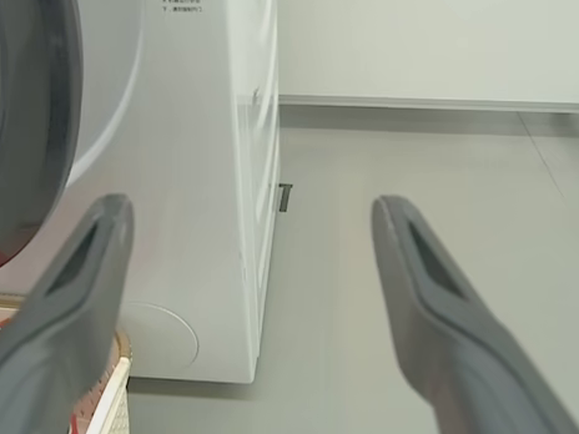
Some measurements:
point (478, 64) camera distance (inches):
42.1
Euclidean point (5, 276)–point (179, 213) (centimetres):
18.5
